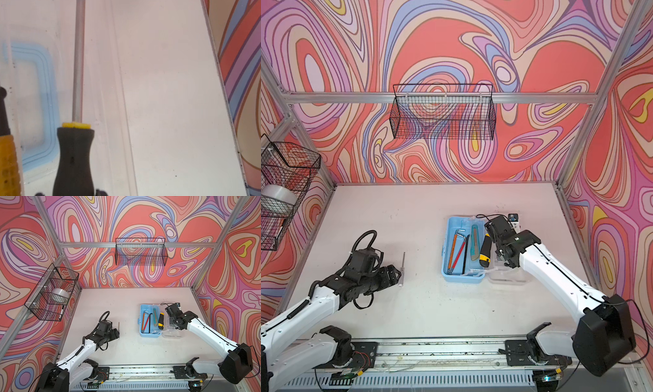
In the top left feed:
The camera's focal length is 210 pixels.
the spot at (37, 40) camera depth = 21.9 centimeters
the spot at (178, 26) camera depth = 33.6 centimeters
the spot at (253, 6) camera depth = 37.9 centimeters
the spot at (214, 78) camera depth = 36.4 centimeters
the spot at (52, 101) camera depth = 22.6 centimeters
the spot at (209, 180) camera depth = 34.3 centimeters
